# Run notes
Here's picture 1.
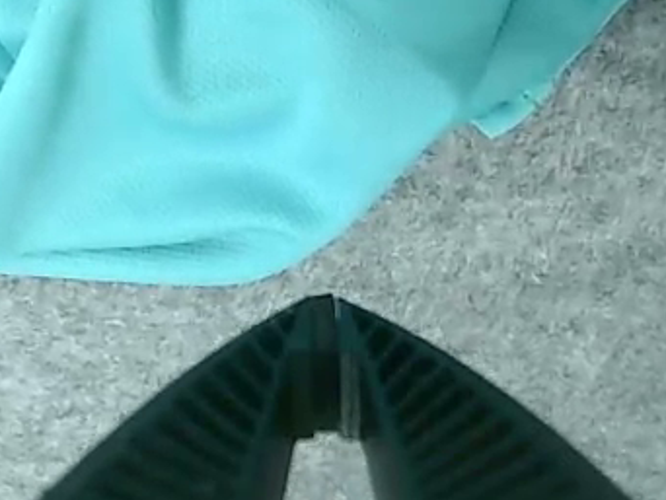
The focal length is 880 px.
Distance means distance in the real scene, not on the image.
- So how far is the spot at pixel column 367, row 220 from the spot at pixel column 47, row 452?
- 10.7 cm
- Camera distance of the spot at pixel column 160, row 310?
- 22.2 cm
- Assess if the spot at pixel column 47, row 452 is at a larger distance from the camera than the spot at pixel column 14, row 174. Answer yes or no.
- yes
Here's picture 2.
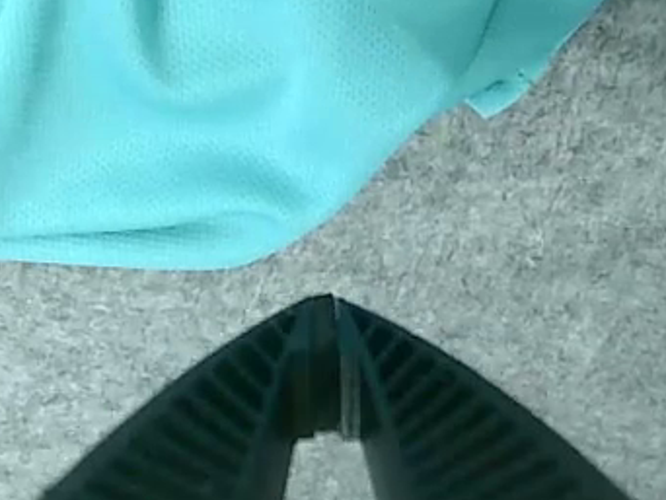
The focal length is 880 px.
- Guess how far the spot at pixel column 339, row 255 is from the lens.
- 20.9 cm
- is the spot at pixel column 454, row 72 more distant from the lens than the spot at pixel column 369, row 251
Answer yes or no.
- no
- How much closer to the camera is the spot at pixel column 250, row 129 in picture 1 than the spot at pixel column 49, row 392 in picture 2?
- 4.5 cm
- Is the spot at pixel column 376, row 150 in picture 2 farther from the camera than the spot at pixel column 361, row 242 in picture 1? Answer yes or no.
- no
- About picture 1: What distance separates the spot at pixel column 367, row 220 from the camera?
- 20.8 cm
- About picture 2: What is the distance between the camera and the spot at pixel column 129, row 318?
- 21.9 cm
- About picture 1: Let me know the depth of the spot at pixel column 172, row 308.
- 22.1 cm
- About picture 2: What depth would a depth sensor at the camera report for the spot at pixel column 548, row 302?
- 21.3 cm
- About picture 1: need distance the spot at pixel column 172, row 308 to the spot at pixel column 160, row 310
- 0.3 cm
